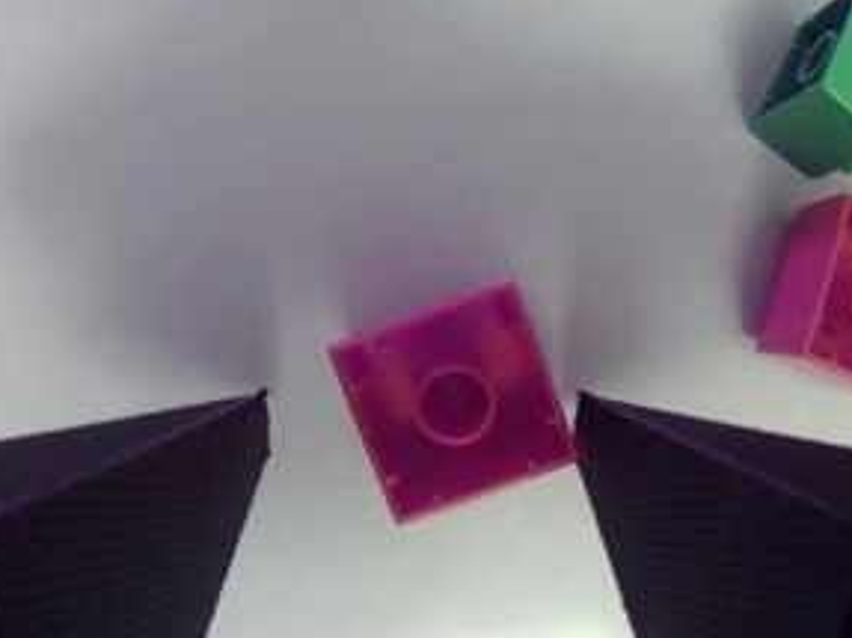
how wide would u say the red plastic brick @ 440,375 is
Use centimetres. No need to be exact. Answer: 3 centimetres
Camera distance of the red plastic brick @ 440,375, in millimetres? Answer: 107 millimetres
